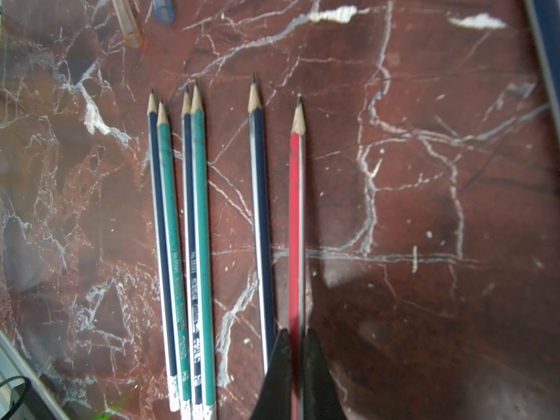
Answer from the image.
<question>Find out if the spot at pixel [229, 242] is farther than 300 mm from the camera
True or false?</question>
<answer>false</answer>
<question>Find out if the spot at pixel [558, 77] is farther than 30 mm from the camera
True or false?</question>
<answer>true</answer>
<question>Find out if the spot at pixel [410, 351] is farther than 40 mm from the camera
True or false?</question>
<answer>true</answer>
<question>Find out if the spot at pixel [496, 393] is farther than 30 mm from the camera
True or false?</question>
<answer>true</answer>
